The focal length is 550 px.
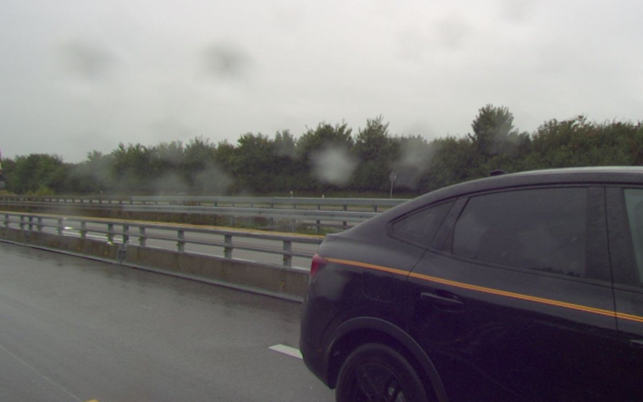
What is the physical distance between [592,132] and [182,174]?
5658 centimetres

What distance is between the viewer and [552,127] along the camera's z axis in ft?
129

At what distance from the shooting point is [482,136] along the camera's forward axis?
43.0 metres

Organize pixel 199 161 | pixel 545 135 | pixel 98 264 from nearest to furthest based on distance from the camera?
pixel 98 264 < pixel 545 135 < pixel 199 161

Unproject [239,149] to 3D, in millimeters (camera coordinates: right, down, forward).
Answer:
(-9939, -6204, 69118)

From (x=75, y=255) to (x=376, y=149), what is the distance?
4104cm

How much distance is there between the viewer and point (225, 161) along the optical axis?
227 feet

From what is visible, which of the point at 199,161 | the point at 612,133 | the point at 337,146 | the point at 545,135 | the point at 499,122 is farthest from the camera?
the point at 199,161

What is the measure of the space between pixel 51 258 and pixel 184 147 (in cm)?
6282

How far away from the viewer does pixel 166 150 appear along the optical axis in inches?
3126

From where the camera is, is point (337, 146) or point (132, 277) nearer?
point (132, 277)

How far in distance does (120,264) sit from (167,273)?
6.52 ft

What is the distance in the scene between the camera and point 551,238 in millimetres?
3075

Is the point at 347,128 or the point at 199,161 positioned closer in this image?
the point at 347,128

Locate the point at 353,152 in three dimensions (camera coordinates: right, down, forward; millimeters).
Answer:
(3173, -4670, 53259)

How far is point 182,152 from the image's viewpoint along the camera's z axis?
79.4m

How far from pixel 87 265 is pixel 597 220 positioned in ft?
38.6

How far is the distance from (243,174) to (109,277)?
53.7 meters

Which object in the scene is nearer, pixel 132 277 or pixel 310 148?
pixel 132 277

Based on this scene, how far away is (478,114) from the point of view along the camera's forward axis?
144 feet

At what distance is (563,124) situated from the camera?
39.9m

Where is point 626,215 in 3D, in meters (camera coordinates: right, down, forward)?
(1.29, 0.06, 2.19)

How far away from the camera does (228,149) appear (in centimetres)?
7081
